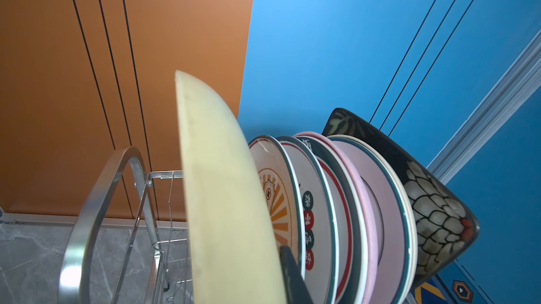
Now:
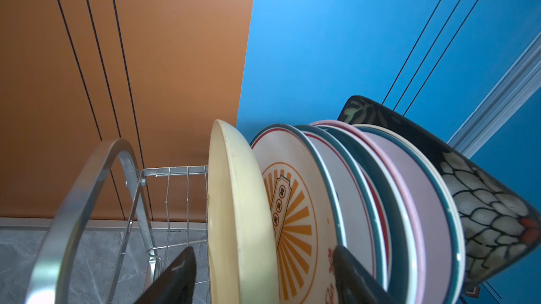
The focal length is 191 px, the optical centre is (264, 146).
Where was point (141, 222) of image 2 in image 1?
[147, 219]
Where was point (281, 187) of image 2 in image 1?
[268, 190]
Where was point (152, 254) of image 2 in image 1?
[157, 248]
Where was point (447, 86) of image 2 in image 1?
[438, 95]
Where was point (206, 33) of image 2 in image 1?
[208, 49]
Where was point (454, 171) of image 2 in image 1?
[416, 178]
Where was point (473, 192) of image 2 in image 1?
[430, 196]
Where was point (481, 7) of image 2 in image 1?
[467, 22]
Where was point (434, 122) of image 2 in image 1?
[427, 128]
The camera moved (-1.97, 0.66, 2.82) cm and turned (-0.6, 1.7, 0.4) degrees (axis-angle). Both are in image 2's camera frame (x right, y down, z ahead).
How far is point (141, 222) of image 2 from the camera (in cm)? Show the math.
Match in image 1: (147, 219)
Lens distortion: small
Corrected for the turn = (147, 219) rotated by (0.6, -1.7, -0.4) degrees = (140, 219)
Parallax in y = 219 - 222 = -3 px, too small to triangulate
Estimated depth ~ 27.1 cm
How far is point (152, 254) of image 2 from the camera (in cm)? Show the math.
Match in image 1: (157, 248)
Lens distortion: small, but non-square pixels can throw off triangulation
Estimated depth ~ 32.7 cm
